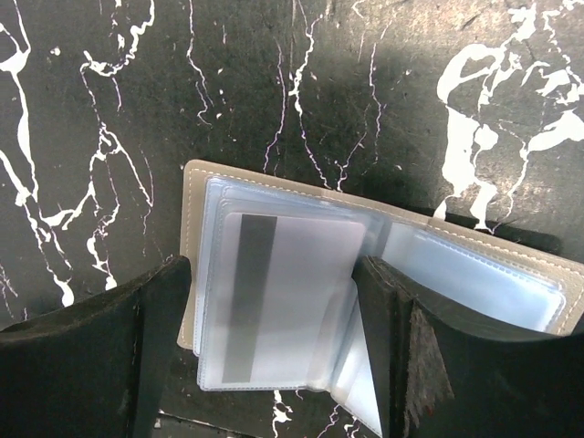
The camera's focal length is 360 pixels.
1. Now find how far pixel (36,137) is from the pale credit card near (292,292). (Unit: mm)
~142 millimetres
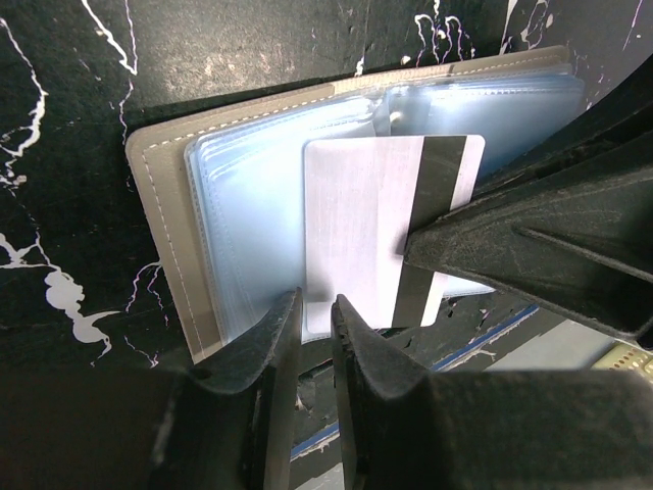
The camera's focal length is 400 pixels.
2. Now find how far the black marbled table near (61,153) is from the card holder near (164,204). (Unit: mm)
~25 millimetres
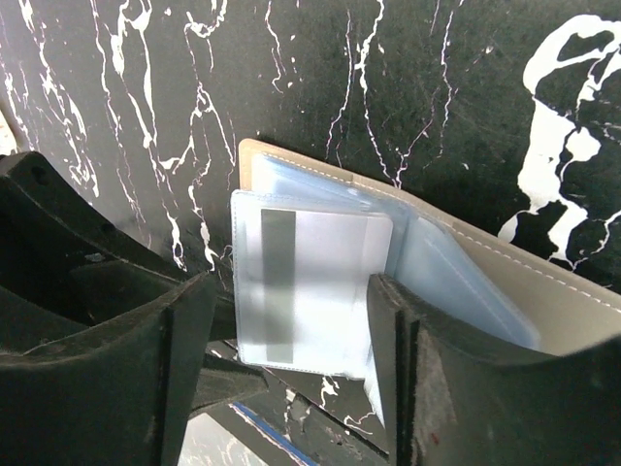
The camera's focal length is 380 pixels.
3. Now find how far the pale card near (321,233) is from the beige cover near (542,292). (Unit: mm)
~73 millimetres
